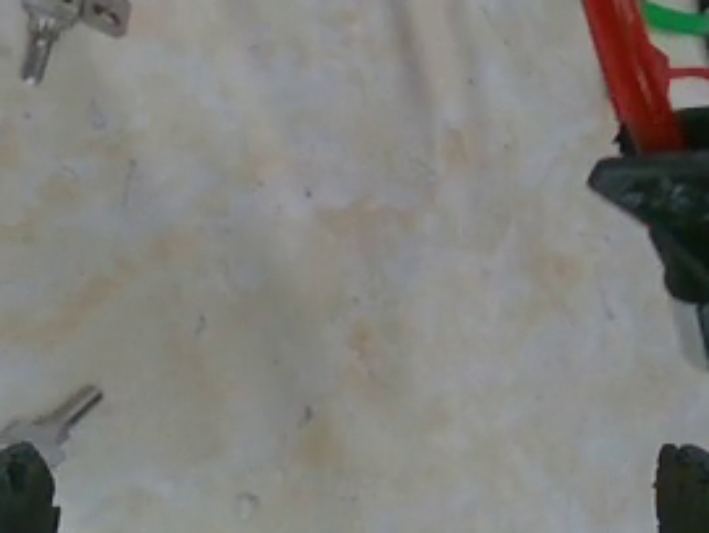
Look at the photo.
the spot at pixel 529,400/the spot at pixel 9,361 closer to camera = spot at pixel 9,361
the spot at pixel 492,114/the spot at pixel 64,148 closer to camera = spot at pixel 64,148
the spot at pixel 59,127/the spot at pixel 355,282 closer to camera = spot at pixel 59,127
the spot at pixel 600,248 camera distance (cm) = 51.9
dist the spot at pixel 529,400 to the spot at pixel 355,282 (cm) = 10.6
